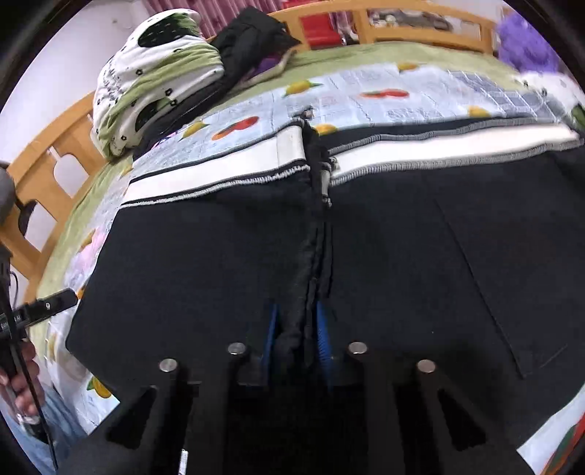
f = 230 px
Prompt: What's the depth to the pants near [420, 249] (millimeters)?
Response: around 122 mm

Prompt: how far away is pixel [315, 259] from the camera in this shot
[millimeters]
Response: around 133 mm

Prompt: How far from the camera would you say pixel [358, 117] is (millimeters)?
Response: around 242 mm

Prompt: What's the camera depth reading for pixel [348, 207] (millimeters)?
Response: around 153 mm

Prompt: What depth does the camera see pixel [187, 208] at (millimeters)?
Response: around 184 mm

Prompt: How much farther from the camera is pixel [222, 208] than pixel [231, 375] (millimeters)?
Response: around 112 mm

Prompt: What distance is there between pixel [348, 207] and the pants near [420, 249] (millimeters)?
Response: around 57 mm

